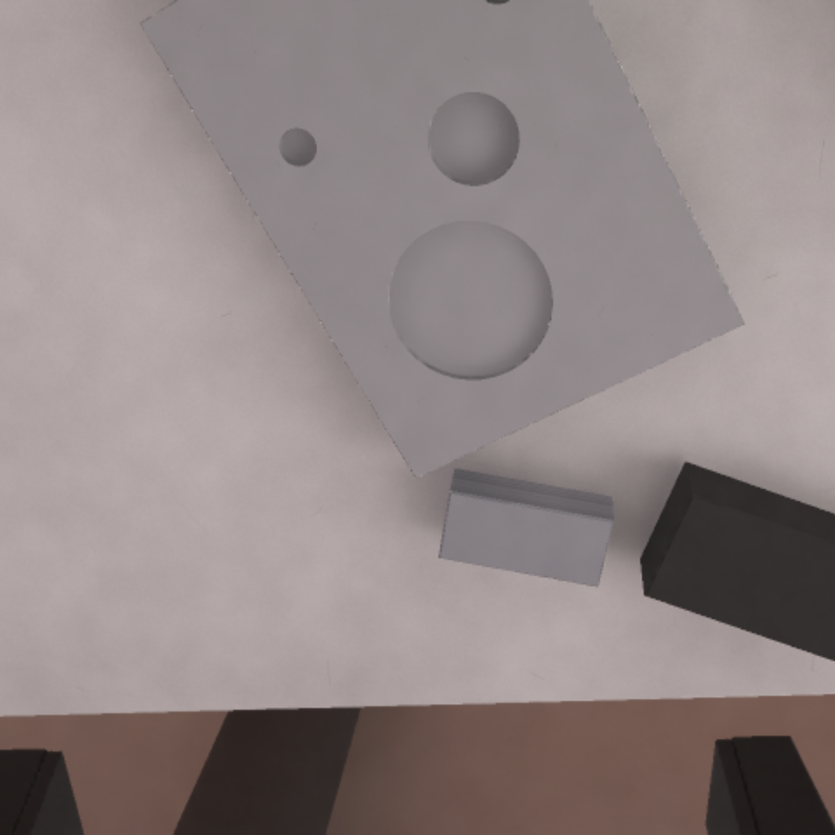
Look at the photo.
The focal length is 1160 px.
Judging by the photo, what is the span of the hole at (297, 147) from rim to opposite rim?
0.012 m

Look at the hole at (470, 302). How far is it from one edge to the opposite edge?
0.052 m

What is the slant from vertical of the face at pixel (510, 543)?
90 degrees

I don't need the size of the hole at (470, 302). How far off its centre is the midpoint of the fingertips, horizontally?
0.015 m

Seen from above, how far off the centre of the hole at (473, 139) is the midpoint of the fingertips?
0.040 m

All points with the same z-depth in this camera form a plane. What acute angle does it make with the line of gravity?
67 degrees

